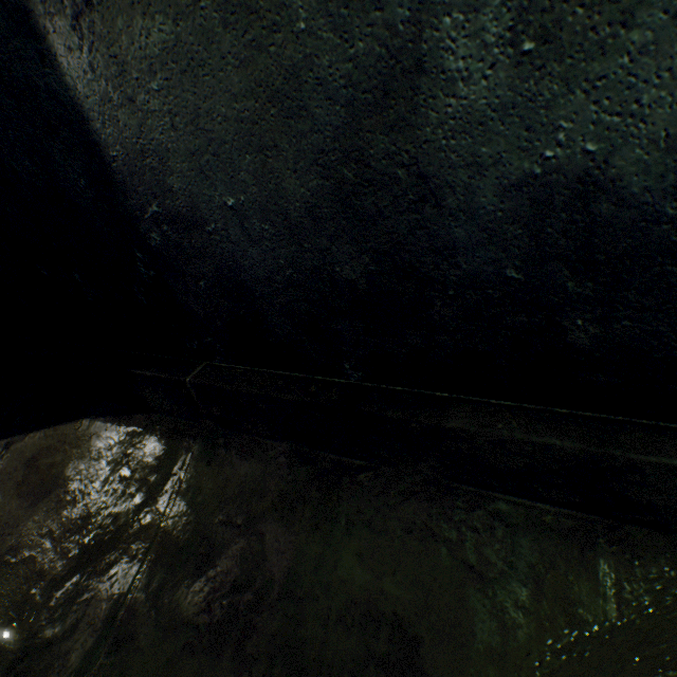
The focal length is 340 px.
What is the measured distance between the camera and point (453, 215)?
26.4 inches

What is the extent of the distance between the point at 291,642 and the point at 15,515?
4.28 ft

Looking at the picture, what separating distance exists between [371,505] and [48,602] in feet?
3.80

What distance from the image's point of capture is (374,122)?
0.63 metres

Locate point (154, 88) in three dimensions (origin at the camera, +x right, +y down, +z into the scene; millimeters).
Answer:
(-408, -557, 753)

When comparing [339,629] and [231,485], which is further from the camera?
[231,485]

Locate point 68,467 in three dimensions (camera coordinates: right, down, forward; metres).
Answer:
(-1.14, 0.54, 1.43)

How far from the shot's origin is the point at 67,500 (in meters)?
1.35

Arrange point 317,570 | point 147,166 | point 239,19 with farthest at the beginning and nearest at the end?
point 317,570 → point 147,166 → point 239,19

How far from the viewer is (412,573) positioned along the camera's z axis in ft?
2.83

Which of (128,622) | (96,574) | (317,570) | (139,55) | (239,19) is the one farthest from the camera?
(96,574)

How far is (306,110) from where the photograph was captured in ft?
2.17

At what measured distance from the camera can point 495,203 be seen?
0.63 meters

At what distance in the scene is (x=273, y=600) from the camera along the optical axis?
3.09ft

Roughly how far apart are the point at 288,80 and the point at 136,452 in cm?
136

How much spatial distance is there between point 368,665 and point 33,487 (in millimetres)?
1522

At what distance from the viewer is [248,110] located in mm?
705

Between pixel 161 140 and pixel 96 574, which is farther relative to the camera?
pixel 96 574

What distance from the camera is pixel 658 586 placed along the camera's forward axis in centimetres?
70

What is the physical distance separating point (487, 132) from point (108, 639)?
1626 millimetres

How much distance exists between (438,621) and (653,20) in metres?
1.16

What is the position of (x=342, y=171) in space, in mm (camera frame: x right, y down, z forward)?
(8, -346, 703)

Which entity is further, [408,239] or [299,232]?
[299,232]
